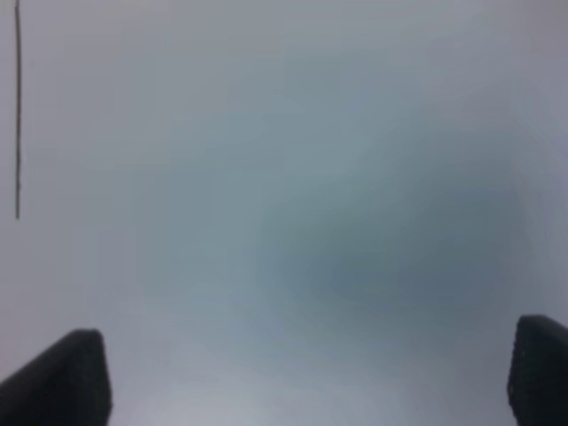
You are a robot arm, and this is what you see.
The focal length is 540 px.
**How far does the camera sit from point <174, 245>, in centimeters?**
33.4 cm.

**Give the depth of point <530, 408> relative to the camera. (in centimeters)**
11.1 cm.

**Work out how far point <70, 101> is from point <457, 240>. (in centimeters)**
25.9 cm.

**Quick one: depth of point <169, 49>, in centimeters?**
35.5 cm.

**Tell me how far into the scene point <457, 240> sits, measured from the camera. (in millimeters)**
328 mm.

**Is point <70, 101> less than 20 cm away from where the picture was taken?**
No.

